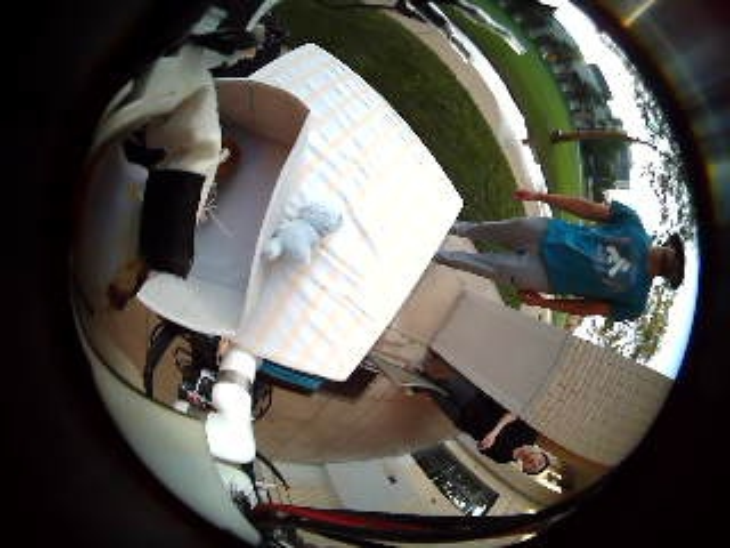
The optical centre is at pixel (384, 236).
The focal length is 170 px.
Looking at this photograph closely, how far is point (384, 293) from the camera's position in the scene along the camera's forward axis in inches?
18.47

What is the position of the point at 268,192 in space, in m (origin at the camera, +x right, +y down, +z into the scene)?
(-0.224, -0.116, 0.291)

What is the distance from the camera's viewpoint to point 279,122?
0.706 ft

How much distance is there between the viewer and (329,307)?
0.403 m

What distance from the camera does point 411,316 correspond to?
1.541m

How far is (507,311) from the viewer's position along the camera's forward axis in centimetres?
136.1

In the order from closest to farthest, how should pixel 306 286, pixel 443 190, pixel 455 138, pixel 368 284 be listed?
pixel 306 286
pixel 368 284
pixel 443 190
pixel 455 138

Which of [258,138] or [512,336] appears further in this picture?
[512,336]

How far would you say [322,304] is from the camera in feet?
1.293

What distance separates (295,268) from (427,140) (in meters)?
1.511

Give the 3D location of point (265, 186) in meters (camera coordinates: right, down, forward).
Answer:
(-0.228, -0.130, 0.287)

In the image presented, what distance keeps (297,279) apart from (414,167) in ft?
1.367

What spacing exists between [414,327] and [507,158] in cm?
256.5

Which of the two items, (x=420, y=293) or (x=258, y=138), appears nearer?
(x=258, y=138)

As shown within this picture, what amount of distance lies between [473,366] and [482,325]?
0.414 m

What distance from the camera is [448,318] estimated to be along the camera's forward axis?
5.907 feet

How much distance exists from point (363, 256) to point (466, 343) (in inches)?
65.02

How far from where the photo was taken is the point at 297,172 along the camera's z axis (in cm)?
32.2

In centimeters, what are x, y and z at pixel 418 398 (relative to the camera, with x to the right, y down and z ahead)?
(53.7, 208.2, 192.8)

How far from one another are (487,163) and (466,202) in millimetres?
672

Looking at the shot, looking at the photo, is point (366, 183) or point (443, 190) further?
point (443, 190)

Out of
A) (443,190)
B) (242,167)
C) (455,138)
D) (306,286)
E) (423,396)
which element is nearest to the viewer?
(242,167)

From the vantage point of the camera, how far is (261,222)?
296mm
